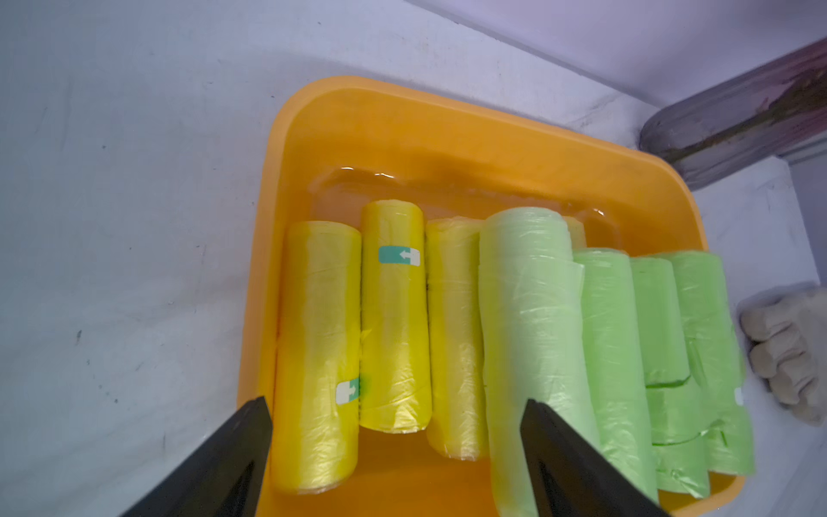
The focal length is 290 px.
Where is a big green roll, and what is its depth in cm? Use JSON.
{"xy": [528, 322], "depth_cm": 14.4}
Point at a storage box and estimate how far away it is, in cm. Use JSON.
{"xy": [447, 143], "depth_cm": 21.3}
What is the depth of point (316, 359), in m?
0.148
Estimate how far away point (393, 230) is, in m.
0.178
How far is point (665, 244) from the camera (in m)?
0.278
